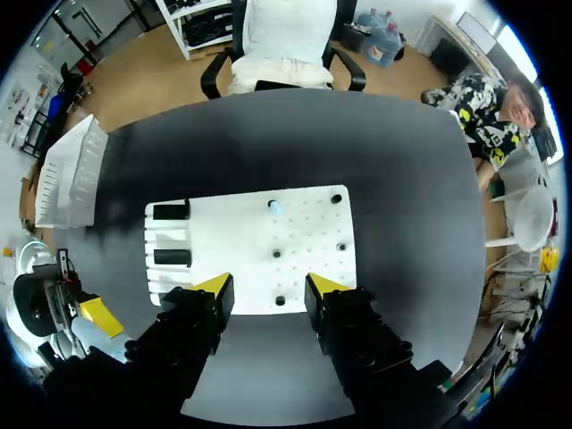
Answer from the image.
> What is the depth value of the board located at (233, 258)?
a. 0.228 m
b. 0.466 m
a.
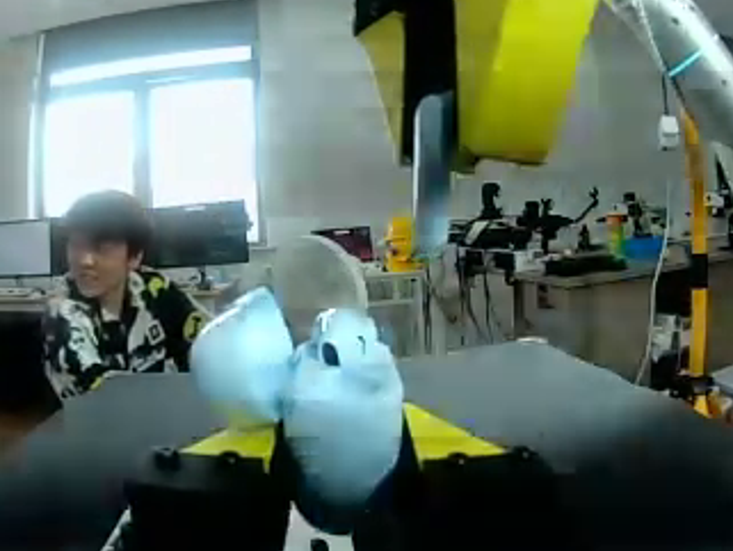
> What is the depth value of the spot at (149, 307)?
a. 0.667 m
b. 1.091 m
b.
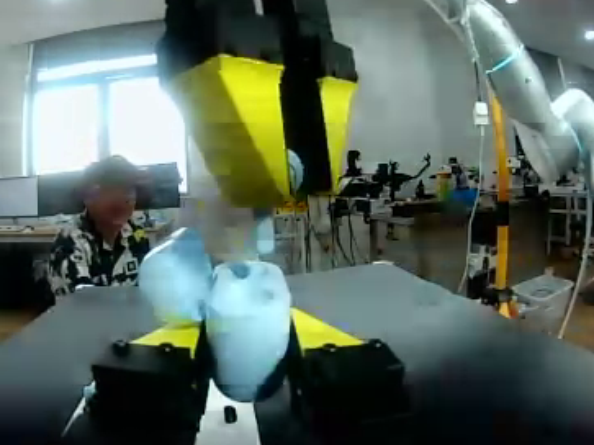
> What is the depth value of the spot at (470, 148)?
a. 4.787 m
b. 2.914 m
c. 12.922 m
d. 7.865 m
b.
